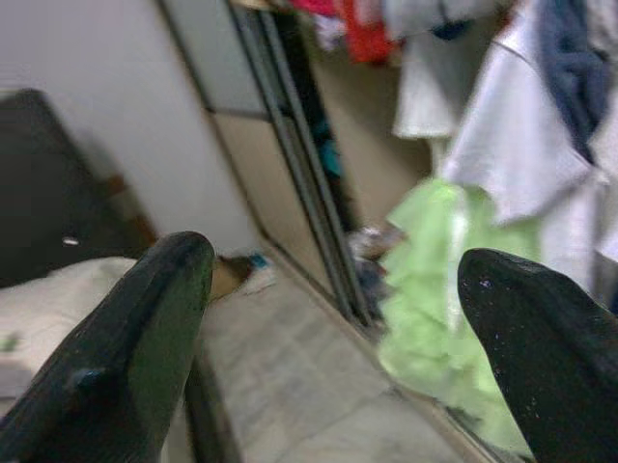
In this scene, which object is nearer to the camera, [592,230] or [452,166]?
[592,230]

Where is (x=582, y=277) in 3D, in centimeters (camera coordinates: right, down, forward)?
(28.0, 4.9, 40.3)

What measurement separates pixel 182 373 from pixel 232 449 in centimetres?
108.8

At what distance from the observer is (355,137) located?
98.8 cm

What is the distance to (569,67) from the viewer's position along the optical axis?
1.157ft

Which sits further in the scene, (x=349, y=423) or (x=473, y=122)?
(x=349, y=423)

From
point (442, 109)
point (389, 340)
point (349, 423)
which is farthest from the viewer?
point (349, 423)

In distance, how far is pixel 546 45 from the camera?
35.8 centimetres

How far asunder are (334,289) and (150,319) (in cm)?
106.6

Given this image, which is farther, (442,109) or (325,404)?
(325,404)

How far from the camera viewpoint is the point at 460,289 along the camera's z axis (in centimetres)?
10.5

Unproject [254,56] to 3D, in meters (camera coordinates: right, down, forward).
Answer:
(-0.125, -0.378, 0.849)

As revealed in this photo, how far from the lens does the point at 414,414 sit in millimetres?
929

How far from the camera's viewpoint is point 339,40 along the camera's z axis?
677 mm

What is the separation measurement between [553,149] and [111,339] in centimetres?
43.3

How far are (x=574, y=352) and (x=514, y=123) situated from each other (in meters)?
0.405

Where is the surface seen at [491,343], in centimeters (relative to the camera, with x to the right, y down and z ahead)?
(4.1, 2.6, 8.9)

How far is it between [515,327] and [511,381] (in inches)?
0.51

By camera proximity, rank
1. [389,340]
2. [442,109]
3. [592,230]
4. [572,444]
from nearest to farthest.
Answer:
[572,444] < [592,230] < [442,109] < [389,340]

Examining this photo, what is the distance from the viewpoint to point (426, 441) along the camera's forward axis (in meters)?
0.870

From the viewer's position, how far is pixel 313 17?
0.688 meters

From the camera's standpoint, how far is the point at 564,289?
7.2 cm
